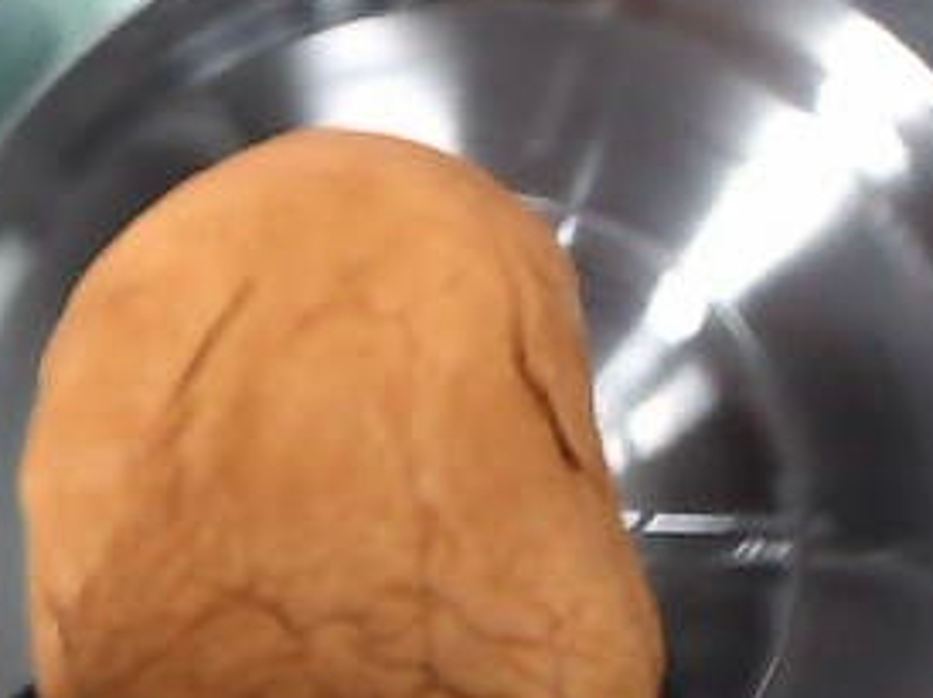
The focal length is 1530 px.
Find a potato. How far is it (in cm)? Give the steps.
Pixel: (349, 648)
Edge pixels: (35, 675), (661, 638)
Size in the image = sqrt((661 - 35)^2 + (675 - 638)^2) = 627 px
Actual size: about 4.6 cm
Depth = focal length * actual size / size in the image = 1530 * 4.6 / 627 = 11.2 cm
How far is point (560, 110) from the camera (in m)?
0.225
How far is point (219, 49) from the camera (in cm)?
21.6
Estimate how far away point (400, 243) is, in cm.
11.7
